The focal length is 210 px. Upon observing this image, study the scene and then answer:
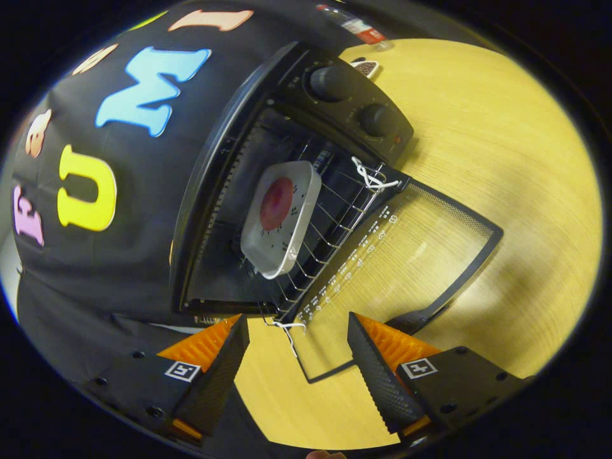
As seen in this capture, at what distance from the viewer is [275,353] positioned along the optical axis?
0.956ft

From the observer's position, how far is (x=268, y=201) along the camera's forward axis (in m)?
0.27

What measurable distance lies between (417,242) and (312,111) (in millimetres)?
164

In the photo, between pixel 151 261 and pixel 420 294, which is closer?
pixel 420 294

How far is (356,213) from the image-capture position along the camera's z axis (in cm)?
20.6

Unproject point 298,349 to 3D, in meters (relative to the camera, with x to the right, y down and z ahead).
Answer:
(-0.011, 0.205, 0.257)

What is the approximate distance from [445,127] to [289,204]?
23.1 cm

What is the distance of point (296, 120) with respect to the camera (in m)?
0.14

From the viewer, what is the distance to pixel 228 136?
122 millimetres

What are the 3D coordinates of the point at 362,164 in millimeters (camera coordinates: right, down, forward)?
(55, -73, 186)

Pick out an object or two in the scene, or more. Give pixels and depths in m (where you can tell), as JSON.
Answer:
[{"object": "white tray", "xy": [301, 204], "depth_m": 0.205}, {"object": "white cord", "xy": [285, 326]}, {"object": "wire rack", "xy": [343, 217]}, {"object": "glass door", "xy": [397, 255]}, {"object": "toaster oven", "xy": [244, 160]}]

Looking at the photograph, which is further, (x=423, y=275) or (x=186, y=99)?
(x=186, y=99)

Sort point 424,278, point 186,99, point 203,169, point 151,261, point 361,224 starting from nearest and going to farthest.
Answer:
1. point 203,169
2. point 424,278
3. point 361,224
4. point 186,99
5. point 151,261

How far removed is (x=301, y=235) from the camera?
20.5cm

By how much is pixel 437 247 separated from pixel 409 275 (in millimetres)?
41

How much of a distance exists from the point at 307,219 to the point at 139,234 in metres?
0.60

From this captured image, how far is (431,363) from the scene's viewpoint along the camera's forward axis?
5.6 cm

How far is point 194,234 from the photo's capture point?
14.8 centimetres
